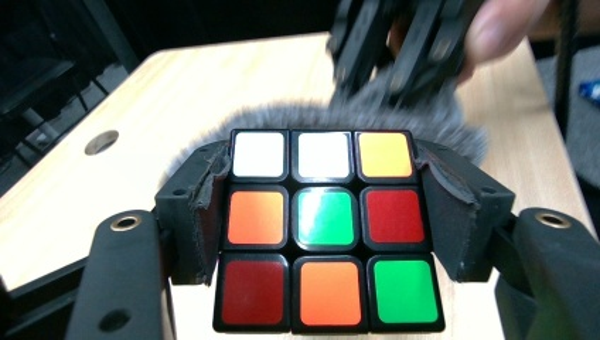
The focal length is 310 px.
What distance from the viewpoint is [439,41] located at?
13.3 cm

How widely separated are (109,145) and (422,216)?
0.434 m

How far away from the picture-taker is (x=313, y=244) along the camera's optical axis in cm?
8.2

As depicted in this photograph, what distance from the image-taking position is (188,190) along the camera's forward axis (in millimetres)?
74

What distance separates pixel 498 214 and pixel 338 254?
0.038 meters

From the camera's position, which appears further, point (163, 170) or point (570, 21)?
point (163, 170)

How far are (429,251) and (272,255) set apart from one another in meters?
0.042

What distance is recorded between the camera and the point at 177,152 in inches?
14.18

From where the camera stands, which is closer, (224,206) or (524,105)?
(224,206)

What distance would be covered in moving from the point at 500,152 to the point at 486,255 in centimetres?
22.7

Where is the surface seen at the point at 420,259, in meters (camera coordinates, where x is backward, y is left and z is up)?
(-0.080, -0.032, -0.024)

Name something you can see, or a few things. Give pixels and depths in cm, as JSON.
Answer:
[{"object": "fuzzy grey towelling cloth", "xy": [396, 114], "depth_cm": 14.4}]

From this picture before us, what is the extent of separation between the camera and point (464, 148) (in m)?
0.141

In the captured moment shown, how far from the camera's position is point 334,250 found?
8.1cm

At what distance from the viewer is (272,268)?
7.9cm

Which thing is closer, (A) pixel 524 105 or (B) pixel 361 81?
(B) pixel 361 81

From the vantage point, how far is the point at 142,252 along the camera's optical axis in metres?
0.060

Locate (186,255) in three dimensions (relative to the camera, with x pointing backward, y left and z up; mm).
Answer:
(-75, 27, -21)
